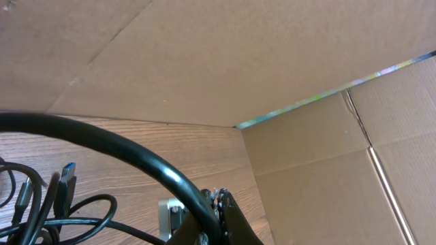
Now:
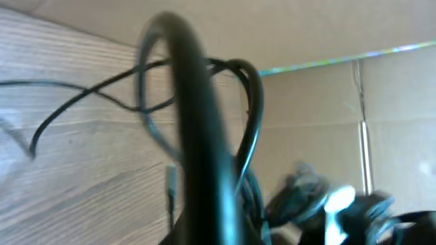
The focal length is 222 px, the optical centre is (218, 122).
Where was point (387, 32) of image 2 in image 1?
[356, 62]
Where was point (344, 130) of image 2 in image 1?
[353, 159]
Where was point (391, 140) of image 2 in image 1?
[405, 161]
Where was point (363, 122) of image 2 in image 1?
[370, 147]
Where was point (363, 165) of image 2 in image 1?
[385, 192]
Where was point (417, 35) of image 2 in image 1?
[386, 59]
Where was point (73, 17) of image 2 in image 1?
[77, 107]
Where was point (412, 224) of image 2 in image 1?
moved
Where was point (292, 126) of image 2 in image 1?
[301, 164]
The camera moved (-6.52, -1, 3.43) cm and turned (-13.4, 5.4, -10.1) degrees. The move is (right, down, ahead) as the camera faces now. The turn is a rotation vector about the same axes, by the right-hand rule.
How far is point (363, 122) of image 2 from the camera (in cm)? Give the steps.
Same point in image 1: (370, 147)
Lens distortion: small
With the camera's turn undone = (370, 147) rotated by (13.4, -5.4, 10.1) degrees = (338, 118)
Shift in x = 338 - 363 = -25 px
Pixels from centre = 338 - 218 = 120 px
Depth = (focal length * move right - pixels from centre * move ahead) / shift = (222 * (-6.52) - 120 * 3.43) / (-25) = (-1447.44 - 411.6) / (-25) = -1859.04 / (-25) = 74.4 cm
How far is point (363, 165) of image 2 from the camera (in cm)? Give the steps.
Same point in image 1: (385, 192)
Lens distortion: small
With the camera's turn undone = (385, 192) rotated by (13.4, -5.4, 10.1) degrees = (338, 159)
Shift in x = 338 - 363 = -25 px
Pixels from centre = 338 - 218 = 120 px
Depth = (focal length * move right - pixels from centre * move ahead) / shift = (222 * (-6.52) - 120 * 3.43) / (-25) = (-1447.44 - 411.6) / (-25) = -1859.04 / (-25) = 74.4 cm
